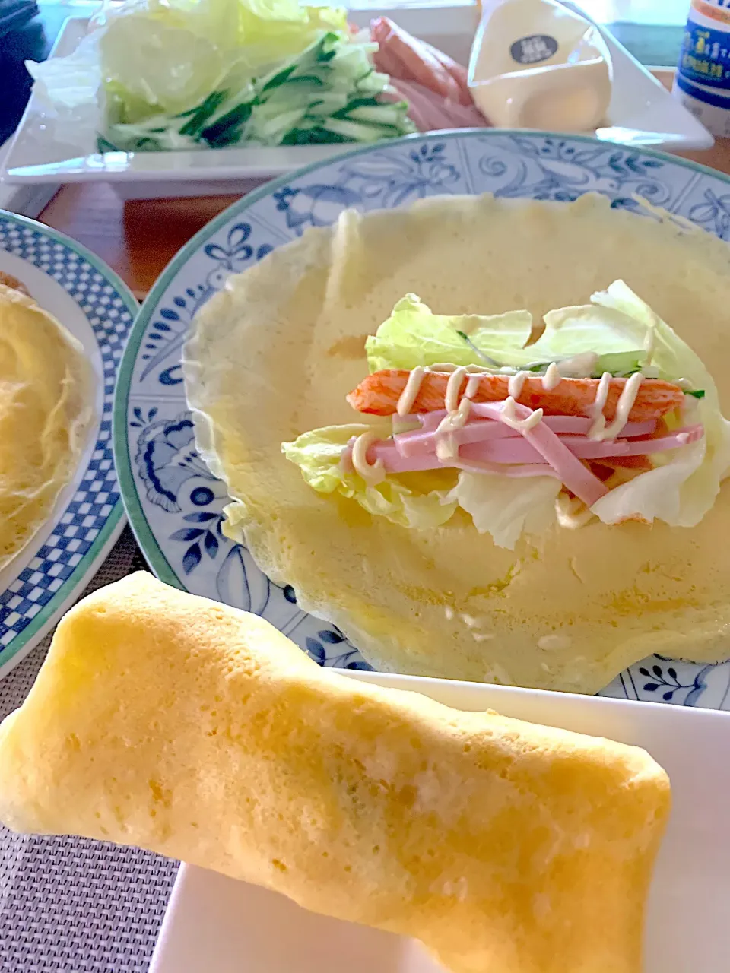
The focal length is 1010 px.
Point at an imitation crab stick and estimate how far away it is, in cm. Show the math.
Position in the image: (528, 395)
Endpoints: (350, 392), (683, 398)
Apparent span = √((683 - 350)² + (398 - 392)²) = 333 px
True span ≈ 9.8 cm
Distance from the camera = focal length · true span / apparent span = 1010 · 9.8 / 333 = 29.7 cm
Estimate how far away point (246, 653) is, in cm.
21.1
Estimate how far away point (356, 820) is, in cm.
19.7
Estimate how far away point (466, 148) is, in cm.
38.8
